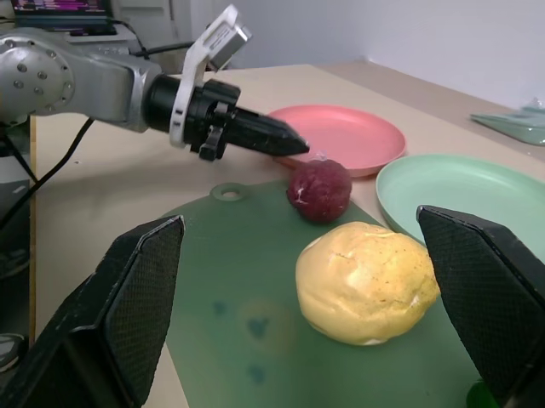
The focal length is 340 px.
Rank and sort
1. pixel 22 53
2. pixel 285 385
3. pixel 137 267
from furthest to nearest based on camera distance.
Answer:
pixel 22 53, pixel 285 385, pixel 137 267

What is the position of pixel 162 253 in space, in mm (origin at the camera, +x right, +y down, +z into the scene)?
(-26, 12, 82)

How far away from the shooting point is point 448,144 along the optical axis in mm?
470

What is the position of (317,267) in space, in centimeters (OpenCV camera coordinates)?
(2.9, 3.7, 19.5)

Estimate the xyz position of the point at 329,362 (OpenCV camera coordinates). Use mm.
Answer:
(38, 99, 206)

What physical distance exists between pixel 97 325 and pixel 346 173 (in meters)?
0.275

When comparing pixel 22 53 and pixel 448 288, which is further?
pixel 22 53

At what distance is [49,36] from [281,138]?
0.626 feet

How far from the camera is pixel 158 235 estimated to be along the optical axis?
0.080m

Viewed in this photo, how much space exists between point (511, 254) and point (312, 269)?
135 millimetres

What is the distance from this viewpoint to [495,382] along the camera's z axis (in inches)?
2.70

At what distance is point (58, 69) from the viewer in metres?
0.243

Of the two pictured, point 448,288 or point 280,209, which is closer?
point 448,288

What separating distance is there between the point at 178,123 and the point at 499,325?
25.7 centimetres

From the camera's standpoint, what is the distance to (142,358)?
0.227ft

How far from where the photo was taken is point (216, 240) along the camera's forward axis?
29.0 cm

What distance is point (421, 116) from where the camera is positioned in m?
0.561

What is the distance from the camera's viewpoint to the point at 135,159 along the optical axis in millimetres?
404

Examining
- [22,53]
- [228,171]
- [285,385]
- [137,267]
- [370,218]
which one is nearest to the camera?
[137,267]

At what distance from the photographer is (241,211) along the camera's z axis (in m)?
0.326

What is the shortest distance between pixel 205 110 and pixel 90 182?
0.568ft

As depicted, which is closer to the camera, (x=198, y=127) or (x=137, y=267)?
(x=137, y=267)

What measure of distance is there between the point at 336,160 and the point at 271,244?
17.5 cm
